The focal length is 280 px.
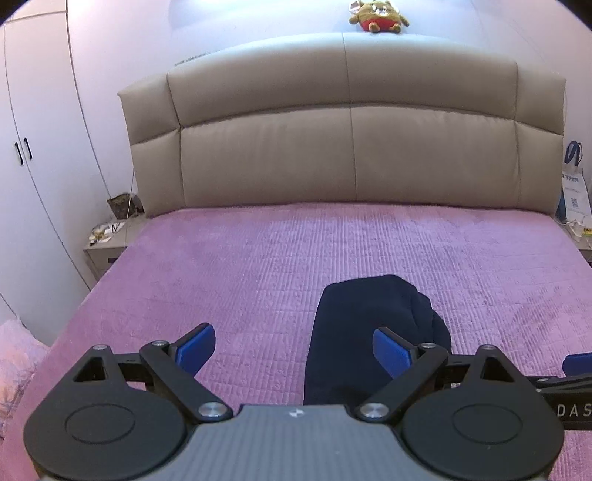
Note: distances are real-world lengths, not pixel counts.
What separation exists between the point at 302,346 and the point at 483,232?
0.620m

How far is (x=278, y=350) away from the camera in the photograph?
1.639ft

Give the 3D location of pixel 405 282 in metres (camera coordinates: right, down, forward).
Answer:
(0.239, 0.042, 0.565)

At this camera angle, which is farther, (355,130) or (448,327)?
(355,130)

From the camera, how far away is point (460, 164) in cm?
70.3

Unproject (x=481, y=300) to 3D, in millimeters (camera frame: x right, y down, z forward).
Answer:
(410, 83, 508)

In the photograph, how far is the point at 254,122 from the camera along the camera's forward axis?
0.731 metres

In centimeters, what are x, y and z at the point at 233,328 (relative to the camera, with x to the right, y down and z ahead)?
(-12.4, 13.3, 55.0)

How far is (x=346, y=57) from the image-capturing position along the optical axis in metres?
0.593

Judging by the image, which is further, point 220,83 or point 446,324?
point 220,83

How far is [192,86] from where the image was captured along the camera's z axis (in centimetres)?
69.0

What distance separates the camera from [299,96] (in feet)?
2.253

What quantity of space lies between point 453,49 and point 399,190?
0.503 metres

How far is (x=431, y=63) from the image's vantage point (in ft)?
1.832

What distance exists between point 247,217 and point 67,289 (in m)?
1.220

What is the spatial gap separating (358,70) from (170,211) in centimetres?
78.2

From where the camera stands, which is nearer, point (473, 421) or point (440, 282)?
point (473, 421)

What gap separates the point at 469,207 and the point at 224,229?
0.811m

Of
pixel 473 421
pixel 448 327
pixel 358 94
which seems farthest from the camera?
pixel 358 94

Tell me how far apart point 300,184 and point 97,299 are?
705mm

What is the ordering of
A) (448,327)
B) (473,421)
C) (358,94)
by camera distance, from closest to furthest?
(473,421) → (448,327) → (358,94)

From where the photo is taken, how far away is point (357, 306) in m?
0.548

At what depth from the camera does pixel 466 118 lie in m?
0.640
